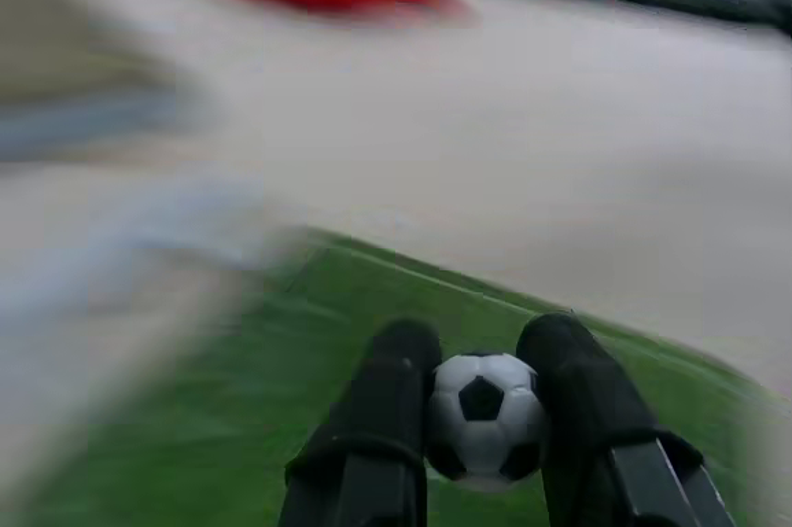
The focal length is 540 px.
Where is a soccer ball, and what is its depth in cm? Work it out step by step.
Pixel: (486, 434)
Edge pixels: (486, 354), (486, 492)
Size in the image = 492 − 354 = 138 px
Real size ≈ 2.1 cm
Depth = focal length × real size / size in the image = 540 × 2.1 / 138 = 8.2 cm
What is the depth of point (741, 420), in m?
0.223
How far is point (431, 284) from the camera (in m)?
0.280
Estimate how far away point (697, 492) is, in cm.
6.1
